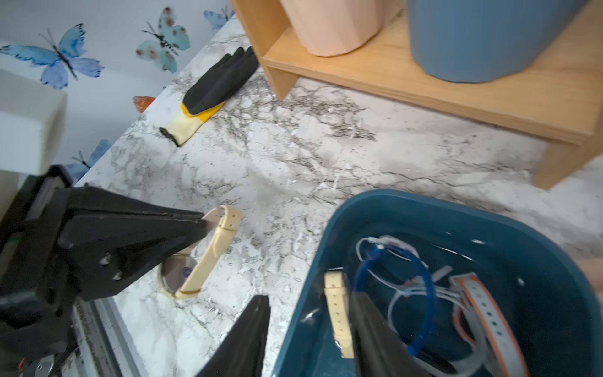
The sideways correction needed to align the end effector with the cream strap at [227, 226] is 5.2 cm to the left.
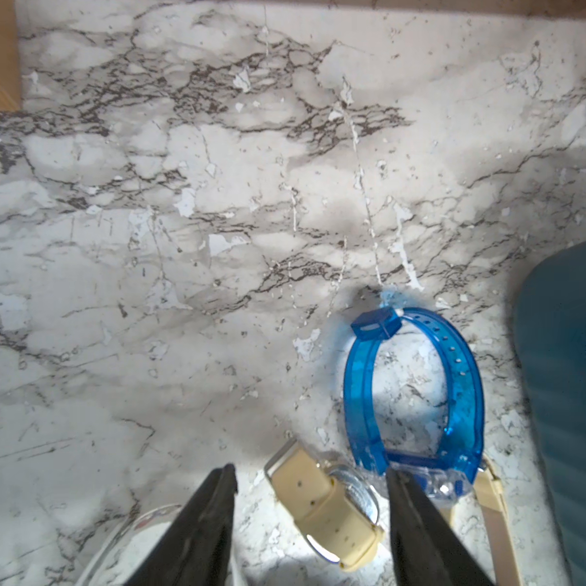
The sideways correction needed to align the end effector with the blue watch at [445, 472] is 5.8 cm to the right.
